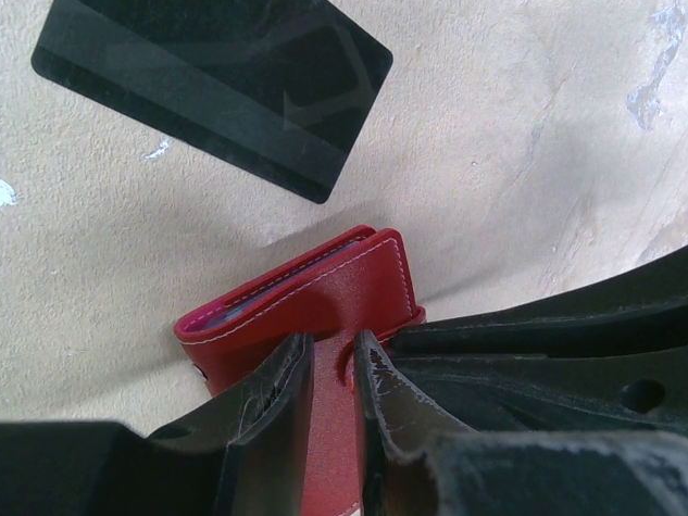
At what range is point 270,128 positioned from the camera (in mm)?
137

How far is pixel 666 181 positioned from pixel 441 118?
0.185 meters

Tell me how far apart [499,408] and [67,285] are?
0.123 m

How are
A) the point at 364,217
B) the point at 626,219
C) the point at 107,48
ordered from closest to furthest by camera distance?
1. the point at 107,48
2. the point at 364,217
3. the point at 626,219

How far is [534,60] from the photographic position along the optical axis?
0.181m

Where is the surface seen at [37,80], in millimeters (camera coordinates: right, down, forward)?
(-69, -40, 107)

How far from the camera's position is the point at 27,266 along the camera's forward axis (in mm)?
118

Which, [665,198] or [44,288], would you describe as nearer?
[44,288]

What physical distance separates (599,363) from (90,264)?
13.4cm

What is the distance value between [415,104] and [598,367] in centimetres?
10.0

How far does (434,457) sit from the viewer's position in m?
0.034

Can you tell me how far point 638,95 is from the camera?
22.5 centimetres

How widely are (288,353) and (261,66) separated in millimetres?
79

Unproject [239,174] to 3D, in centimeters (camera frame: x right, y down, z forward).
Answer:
(-3.0, -2.4, 13.8)

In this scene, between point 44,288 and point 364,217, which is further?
point 364,217

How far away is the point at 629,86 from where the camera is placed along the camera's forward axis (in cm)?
21.9

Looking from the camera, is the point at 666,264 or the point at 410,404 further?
the point at 666,264

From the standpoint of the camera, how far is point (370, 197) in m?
0.164

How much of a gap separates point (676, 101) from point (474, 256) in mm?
153

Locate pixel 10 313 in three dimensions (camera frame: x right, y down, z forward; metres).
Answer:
(-0.085, 0.014, 0.120)

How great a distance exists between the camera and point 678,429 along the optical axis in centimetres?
9.4

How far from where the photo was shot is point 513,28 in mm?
171

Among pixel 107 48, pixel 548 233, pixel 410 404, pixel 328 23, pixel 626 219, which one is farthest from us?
pixel 626 219
